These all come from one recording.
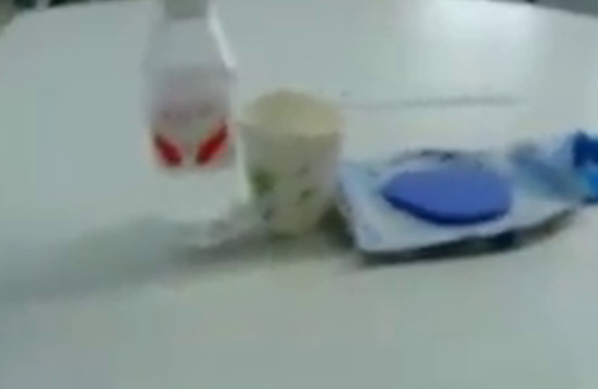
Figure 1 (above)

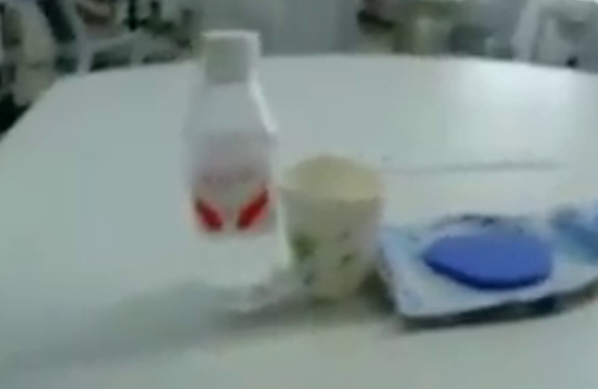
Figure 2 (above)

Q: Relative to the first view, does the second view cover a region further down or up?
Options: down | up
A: up
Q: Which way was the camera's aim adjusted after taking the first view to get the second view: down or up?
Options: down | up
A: up
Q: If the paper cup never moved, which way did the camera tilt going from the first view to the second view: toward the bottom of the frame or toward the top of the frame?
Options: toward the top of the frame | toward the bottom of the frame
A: toward the top of the frame
